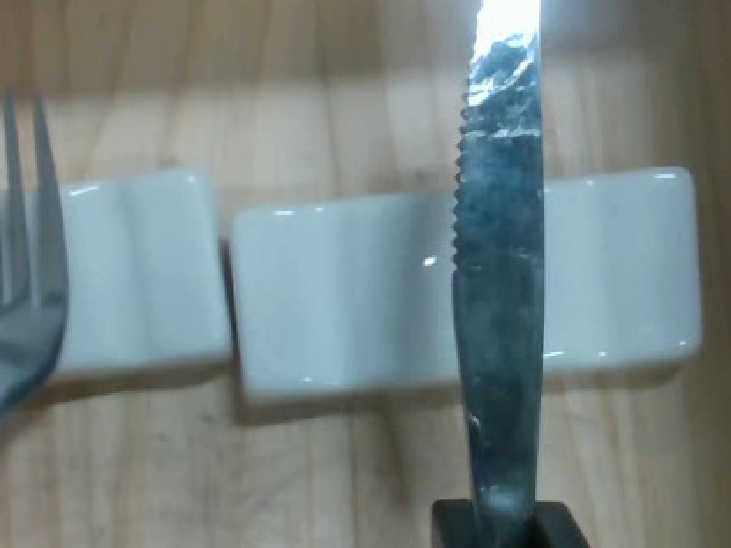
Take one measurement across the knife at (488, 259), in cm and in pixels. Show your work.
Real size ≈ 1.4 cm
Edge pixels: (455, 259), (543, 259)
Size in pixels = 543 - 455 = 88 px
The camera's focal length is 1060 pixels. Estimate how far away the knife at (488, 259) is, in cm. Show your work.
Depth = focal length * real size / size in pixels = 1060 * 1.4 / 88 = 16.9 cm
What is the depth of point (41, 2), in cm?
27.3
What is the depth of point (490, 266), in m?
0.17
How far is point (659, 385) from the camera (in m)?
0.26
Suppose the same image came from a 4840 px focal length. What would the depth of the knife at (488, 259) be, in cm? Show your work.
Depth = focal length * real size / size in pixels = 4840 * 1.4 / 88 = 77.0 cm
